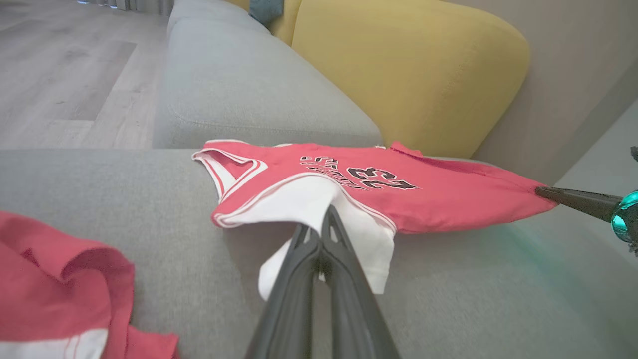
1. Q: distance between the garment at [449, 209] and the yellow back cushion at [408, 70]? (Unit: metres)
0.537 metres
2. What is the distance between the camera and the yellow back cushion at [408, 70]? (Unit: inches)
25.9 inches
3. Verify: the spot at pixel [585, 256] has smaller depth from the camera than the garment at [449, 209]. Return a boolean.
false
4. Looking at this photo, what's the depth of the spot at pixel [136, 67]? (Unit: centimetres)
136.9 centimetres
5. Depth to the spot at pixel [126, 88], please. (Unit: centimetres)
115.1 centimetres
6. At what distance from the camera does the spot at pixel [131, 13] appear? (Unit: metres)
2.358 metres
